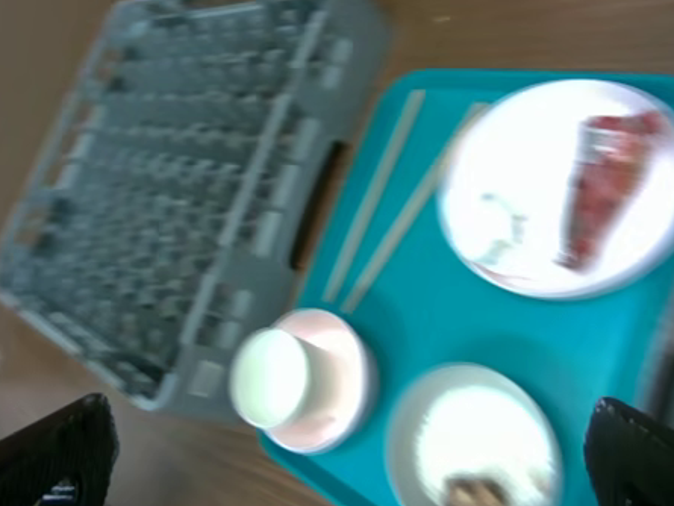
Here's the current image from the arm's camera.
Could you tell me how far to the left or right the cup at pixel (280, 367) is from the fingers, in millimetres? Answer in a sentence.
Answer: Seen from the wrist camera, the cup at pixel (280, 367) is offset from the fingertips by 55 millimetres left.
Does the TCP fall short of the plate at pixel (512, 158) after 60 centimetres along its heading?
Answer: no
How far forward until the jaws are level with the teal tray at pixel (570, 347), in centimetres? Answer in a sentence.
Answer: Moving straight along its axis, the tool tip reaches the level of the teal tray at pixel (570, 347) after 23.0 centimetres.
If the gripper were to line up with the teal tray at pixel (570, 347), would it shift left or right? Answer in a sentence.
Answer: Relative to my fingers, the teal tray at pixel (570, 347) is on my right.
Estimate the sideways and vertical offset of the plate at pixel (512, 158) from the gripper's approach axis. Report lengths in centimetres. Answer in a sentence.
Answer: The alignment correction needed for the plate at pixel (512, 158) in the end effector's frame is 14.3 centimetres right and 4.2 centimetres down.
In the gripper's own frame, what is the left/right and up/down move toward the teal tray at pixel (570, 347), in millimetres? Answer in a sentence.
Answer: The sideways and vertical offset from the gripper's axis to the teal tray at pixel (570, 347) is 164 millimetres right and 153 millimetres down.
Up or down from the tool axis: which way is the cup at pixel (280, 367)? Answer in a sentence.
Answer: In the end effector's frame, the vertical direction toward the cup at pixel (280, 367) is down.
